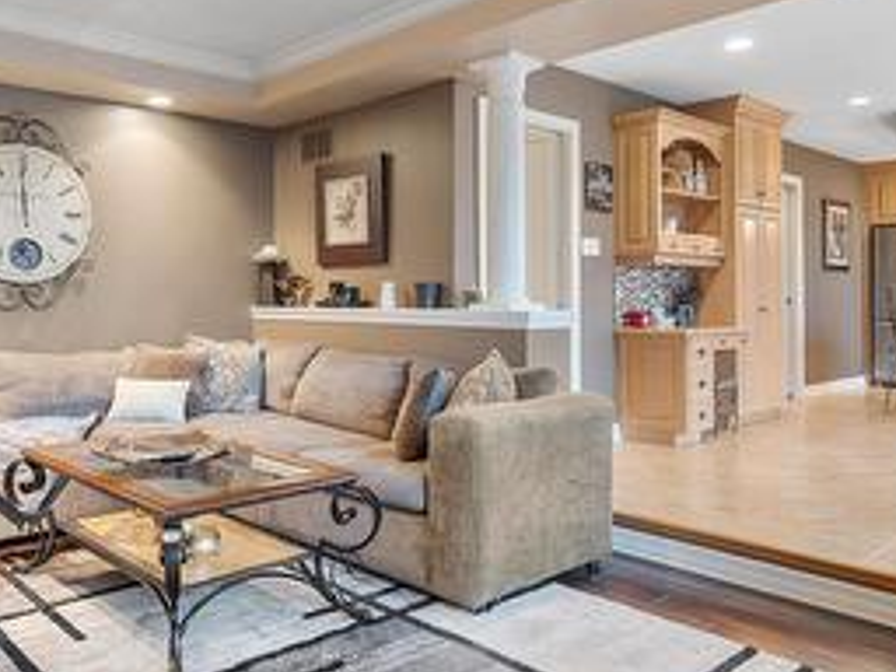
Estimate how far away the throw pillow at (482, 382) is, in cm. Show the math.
Endpoints: (450, 396), (518, 396)
Real size ≈ 27.4 cm
Size in the image = 518 - 450 = 68 px
Focal length ≈ 820 px
Depth = focal length · real size / size in the image = 820 · 27.4 / 68 = 330.4 cm
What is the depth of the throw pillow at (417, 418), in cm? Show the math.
Endpoints: (440, 365), (399, 459)
Real size ≈ 41.1 cm
Size in the image = √((440 - 399)² + (459 - 365)²) = 103 px
Depth = focal length · real size / size in the image = 820 · 41.1 / 103 = 327.2 cm
